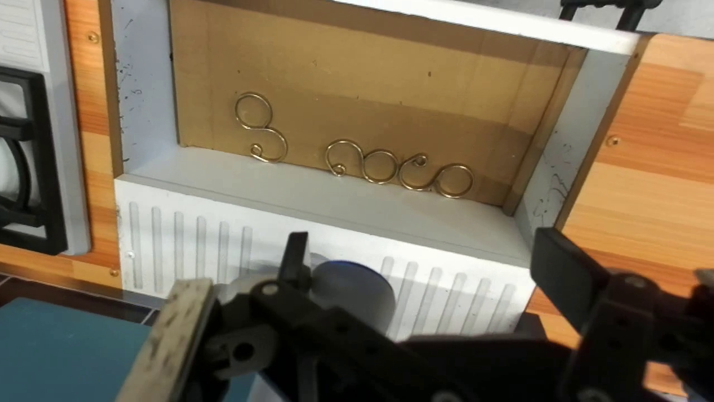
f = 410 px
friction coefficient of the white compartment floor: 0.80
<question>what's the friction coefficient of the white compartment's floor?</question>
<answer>it's 0.80.</answer>
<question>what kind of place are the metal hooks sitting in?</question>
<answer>a white open compartment</answer>
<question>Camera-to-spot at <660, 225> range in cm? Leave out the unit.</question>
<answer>26.5</answer>
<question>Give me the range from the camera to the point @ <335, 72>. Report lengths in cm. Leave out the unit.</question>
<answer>35.7</answer>
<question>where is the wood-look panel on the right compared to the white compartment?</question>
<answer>it's right next to the compartment, on its right side.</answer>
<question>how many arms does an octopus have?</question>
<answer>eight</answer>
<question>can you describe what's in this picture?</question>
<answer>a gripper is reaching toward a white open compartment with a brown panel inside, where a few curled metal hooks are lying, with wood-look panels on either side.</answer>
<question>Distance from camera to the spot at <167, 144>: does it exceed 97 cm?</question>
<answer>no</answer>
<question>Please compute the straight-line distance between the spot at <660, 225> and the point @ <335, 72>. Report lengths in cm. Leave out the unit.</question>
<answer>26.7</answer>
